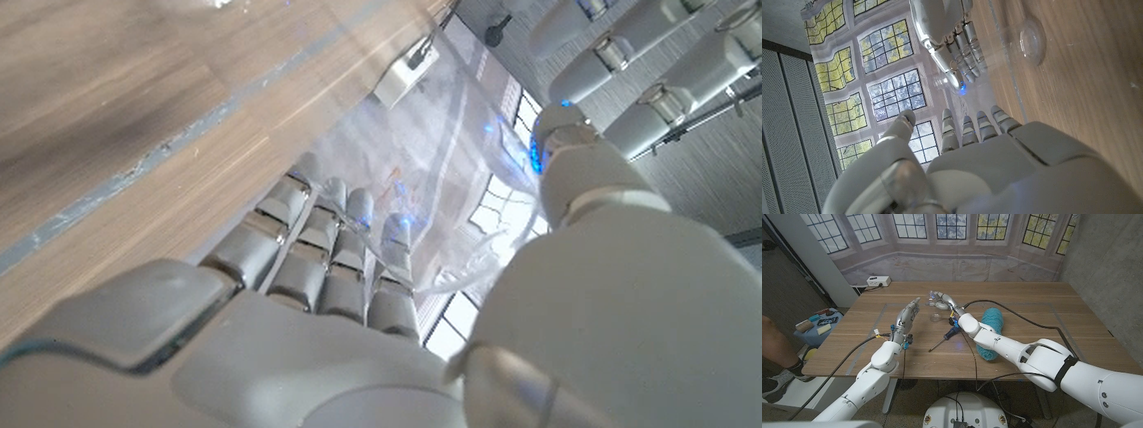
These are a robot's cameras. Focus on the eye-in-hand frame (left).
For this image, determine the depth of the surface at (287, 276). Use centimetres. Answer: ~10.9 cm
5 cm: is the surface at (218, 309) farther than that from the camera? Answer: Yes
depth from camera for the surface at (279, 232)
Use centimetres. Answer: ~11.8 cm
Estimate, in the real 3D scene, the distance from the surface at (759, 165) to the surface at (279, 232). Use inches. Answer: ~89.0 in
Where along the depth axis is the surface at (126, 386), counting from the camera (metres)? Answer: ~0.052 m
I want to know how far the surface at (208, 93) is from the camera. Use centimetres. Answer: ~19.8 cm
